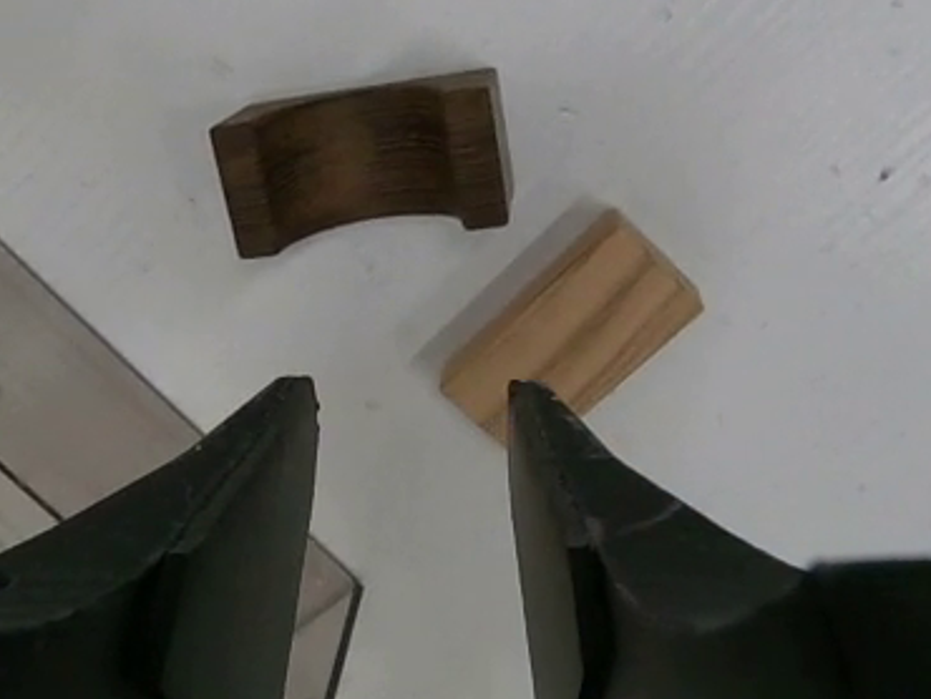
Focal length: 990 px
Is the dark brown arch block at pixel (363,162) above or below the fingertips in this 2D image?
above

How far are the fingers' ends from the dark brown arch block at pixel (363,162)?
approx. 8.5 centimeters

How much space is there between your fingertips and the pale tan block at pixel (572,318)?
approx. 8.6 centimeters

